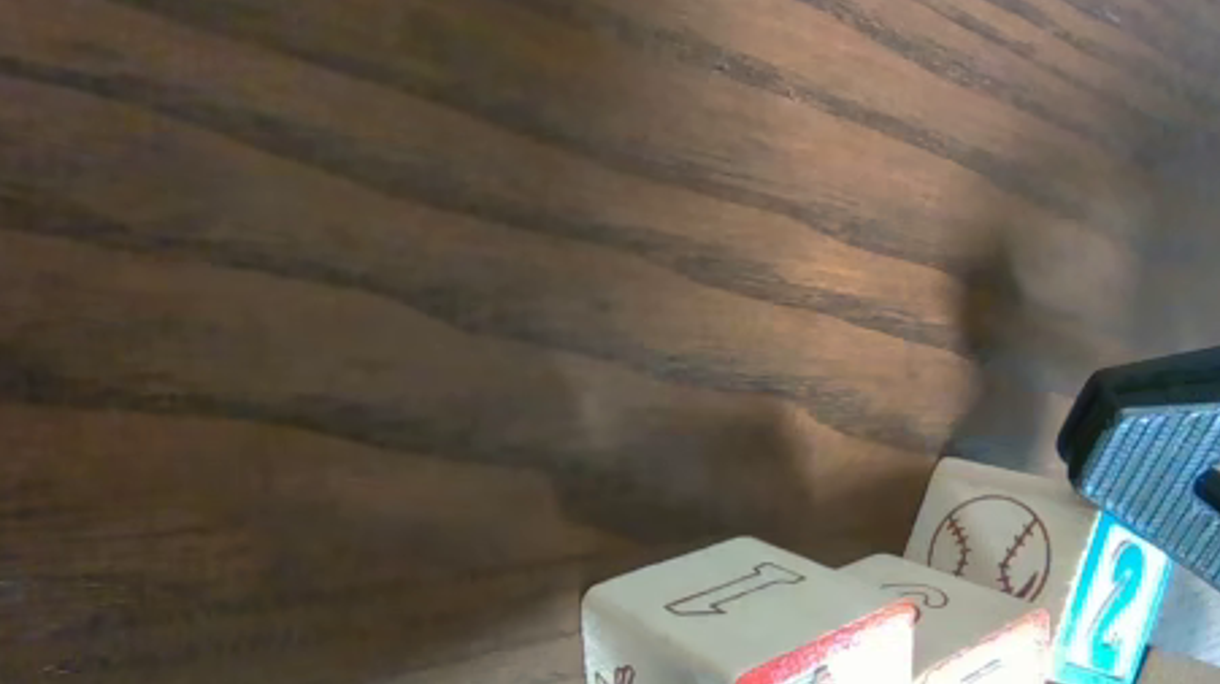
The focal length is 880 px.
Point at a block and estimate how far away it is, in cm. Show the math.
Position in the image: (1013, 536)
Edges: (929, 487), (1146, 643)
Span in the image = sqrt((1146 - 929)**2 + (643 - 487)**2) = 267 px
True span ~ 4.2 cm
Distance from the camera = focal length * true span / span in the image = 880 * 4.2 / 267 = 13.8 cm
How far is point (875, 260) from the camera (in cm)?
13.6
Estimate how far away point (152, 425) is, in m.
0.082
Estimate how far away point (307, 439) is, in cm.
9.1
